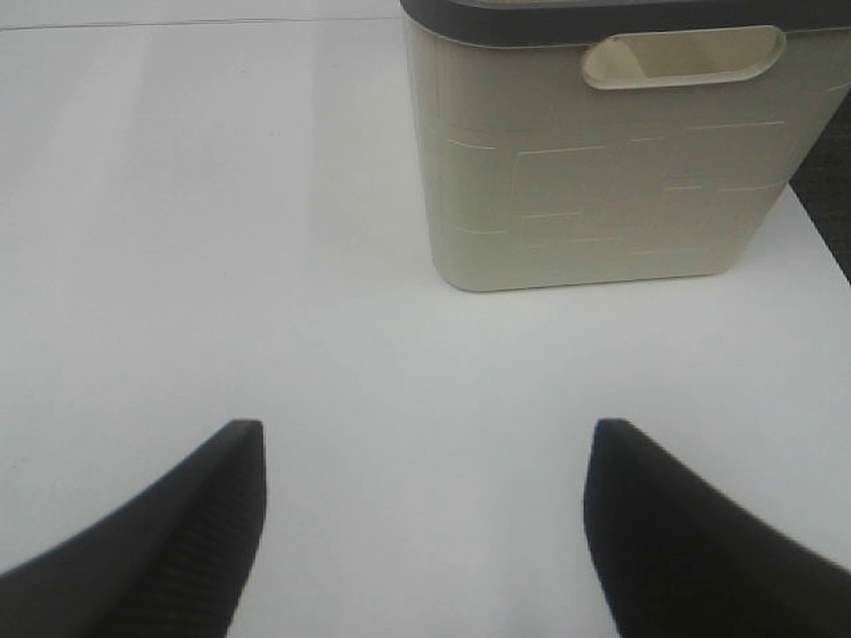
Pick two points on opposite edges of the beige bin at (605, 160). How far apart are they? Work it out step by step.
Physical size ≈ 20.9 cm
Edge pixels: (418, 146), (811, 146)
Apparent size = 811 − 418 = 393 px
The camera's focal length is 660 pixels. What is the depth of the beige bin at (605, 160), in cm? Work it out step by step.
Depth = focal length × physical size / apparent size = 660 × 20.9 / 393 = 35.1 cm
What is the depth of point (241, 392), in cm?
41.2
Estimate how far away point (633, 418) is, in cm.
40.2
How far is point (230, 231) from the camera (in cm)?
50.3
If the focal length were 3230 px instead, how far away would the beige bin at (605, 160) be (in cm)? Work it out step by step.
Depth = focal length × physical size / apparent size = 3230 × 20.9 / 393 = 171.8 cm
